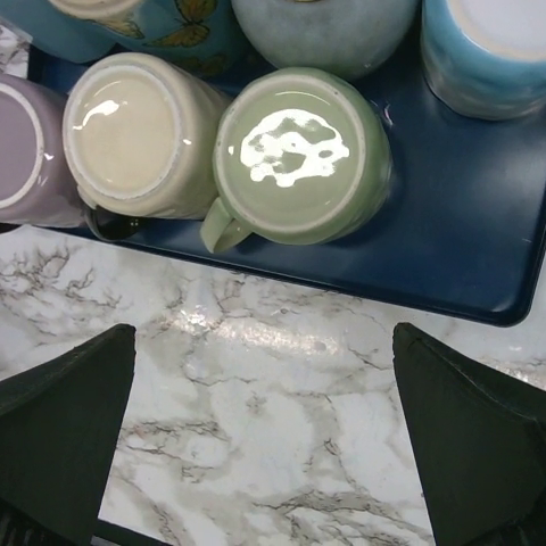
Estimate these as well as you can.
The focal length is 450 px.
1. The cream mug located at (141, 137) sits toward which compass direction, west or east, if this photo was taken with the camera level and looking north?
west
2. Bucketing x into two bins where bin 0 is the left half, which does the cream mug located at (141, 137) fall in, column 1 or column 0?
column 0
